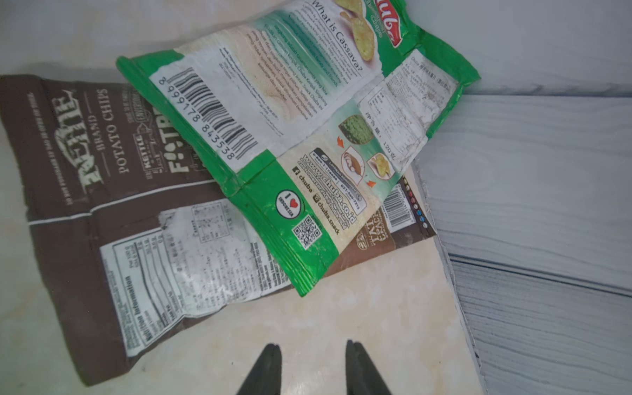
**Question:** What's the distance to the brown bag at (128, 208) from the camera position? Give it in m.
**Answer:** 0.143 metres

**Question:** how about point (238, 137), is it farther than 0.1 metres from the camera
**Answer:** yes

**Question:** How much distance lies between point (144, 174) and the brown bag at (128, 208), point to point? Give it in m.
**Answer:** 0.021 metres

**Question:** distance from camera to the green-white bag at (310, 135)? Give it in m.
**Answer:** 0.202 metres

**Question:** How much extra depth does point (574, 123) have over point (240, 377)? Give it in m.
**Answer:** 0.029 metres

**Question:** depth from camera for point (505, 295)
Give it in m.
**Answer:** 0.284 metres

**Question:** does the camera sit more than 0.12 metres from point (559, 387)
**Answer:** yes

